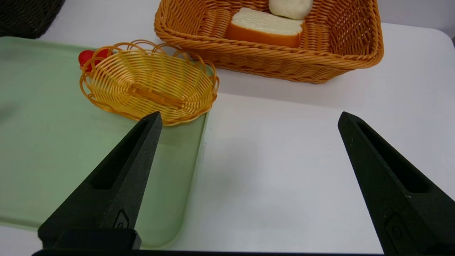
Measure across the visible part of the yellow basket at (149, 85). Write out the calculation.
Physical span ≈ 17.5 cm
Edge pixels: (82, 69), (216, 93)
Span in pixels = sqrt((216 - 82)^2 + (93 - 69)^2) = 136 px
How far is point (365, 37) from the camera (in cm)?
30.9
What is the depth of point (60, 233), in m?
0.06
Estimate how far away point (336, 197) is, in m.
0.29
